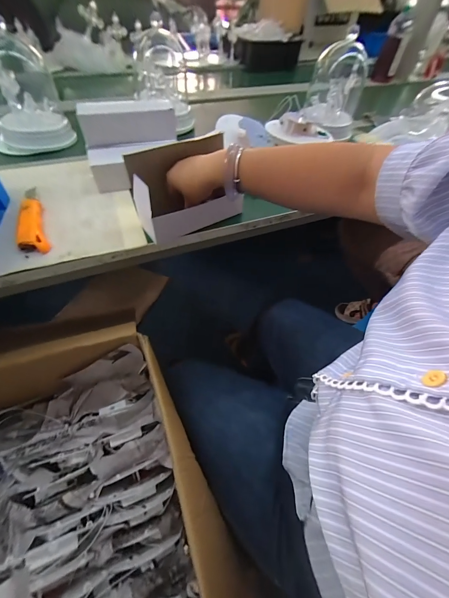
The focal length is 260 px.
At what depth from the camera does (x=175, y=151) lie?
0.371m

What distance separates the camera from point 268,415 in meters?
0.417

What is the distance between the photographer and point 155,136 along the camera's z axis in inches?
20.37

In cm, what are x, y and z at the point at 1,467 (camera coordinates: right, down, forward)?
(-39.1, 29.7, 45.7)

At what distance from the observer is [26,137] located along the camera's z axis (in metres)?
0.551

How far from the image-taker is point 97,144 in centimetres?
48.6

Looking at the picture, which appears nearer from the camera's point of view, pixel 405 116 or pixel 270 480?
pixel 270 480

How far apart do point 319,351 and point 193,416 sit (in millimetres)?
257

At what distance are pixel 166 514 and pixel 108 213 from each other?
0.537m

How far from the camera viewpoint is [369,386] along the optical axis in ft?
0.603

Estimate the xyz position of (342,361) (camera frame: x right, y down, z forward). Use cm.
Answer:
(11.6, 6.2, 25.6)

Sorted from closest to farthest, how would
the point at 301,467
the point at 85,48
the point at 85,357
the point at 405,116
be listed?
1. the point at 301,467
2. the point at 85,357
3. the point at 405,116
4. the point at 85,48

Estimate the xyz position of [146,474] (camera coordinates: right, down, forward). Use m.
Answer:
(-0.153, 0.346, 0.512)

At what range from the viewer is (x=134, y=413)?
0.534 meters

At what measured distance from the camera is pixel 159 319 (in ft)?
4.255

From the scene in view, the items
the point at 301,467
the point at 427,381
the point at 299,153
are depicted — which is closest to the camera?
the point at 427,381

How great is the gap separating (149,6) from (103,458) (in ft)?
9.116

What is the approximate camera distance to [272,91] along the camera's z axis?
2.868 feet

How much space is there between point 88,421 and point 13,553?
201mm

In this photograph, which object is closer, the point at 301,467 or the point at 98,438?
the point at 301,467

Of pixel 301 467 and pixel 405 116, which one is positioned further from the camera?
pixel 405 116

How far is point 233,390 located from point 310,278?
3.217ft

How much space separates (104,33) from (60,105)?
54.8cm
